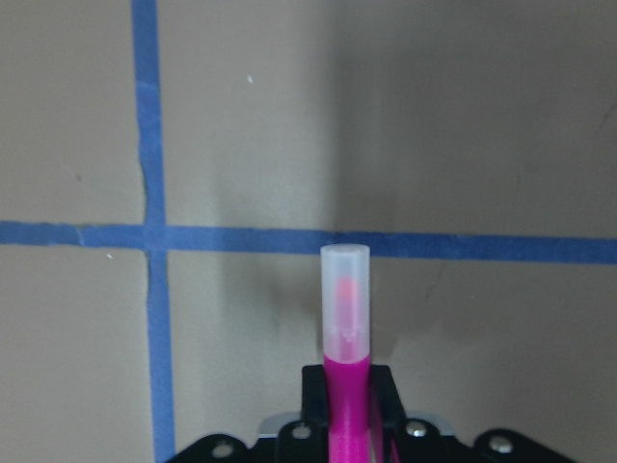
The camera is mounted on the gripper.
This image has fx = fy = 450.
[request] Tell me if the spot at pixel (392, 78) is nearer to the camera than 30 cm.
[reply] Yes
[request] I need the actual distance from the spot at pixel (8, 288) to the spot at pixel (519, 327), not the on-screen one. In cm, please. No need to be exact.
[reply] 21 cm
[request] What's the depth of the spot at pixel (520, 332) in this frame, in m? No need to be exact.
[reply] 0.18 m
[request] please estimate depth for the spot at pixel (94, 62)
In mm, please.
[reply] 174 mm
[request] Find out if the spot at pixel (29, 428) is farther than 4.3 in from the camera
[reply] Yes
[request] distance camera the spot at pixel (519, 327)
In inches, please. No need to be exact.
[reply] 7 in
